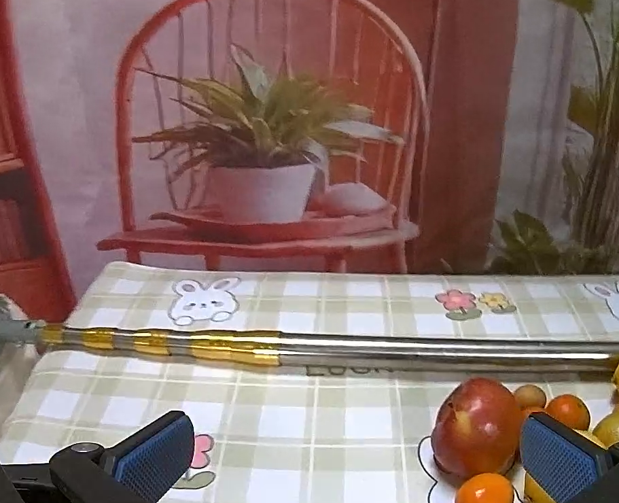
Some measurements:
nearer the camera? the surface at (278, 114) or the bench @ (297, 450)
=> the bench @ (297, 450)
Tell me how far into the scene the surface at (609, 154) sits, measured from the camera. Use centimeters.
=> roughly 64.2 cm
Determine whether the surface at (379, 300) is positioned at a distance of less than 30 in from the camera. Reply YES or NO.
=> YES
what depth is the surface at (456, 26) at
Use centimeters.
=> roughly 56.9 cm
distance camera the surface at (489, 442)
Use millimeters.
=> roughly 290 mm
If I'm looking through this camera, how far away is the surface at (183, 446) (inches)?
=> roughly 5.0 in
